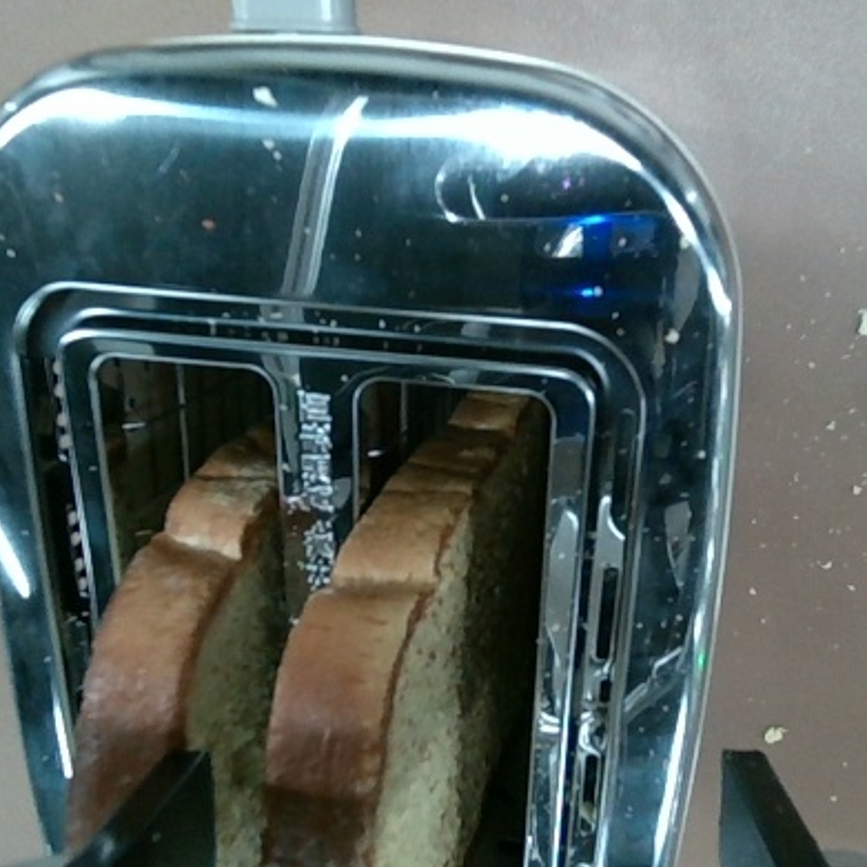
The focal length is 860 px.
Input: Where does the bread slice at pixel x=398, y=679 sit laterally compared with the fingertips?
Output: left by 0.4 in
